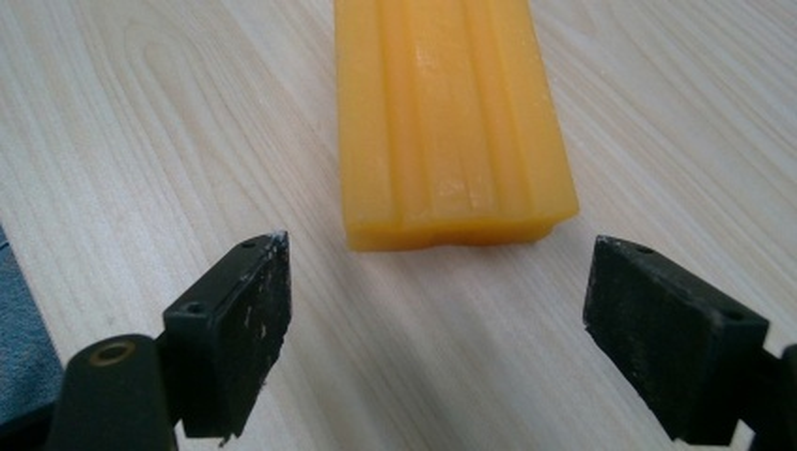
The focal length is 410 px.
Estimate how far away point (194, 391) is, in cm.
6.6
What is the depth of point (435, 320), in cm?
14.1
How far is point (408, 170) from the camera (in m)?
0.123
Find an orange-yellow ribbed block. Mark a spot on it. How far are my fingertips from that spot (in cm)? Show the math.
Where the fingertips would meet: pixel (429, 256), depth ~ 11.2 cm
Orange-yellow ribbed block: pixel (455, 170), depth ~ 12.4 cm
Ahead = object depth - fingertip depth = 12.4 - 11.2 = 1.2 cm
Right of the fingertips ~ 0.9 cm
Down from the fingertips ~ -2.5 cm
Distance = sqrt(ahead**2 + right**2 + down**2) = sqrt(1.2**2 + 0.9**2 + (-2.5)**2) = 2.9 cm
